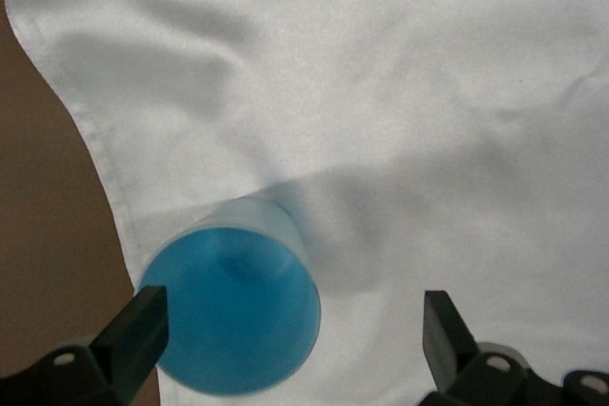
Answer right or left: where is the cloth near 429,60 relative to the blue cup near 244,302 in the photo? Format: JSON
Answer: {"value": "right"}
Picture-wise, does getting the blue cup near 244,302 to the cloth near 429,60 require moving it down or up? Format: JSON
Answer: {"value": "up"}
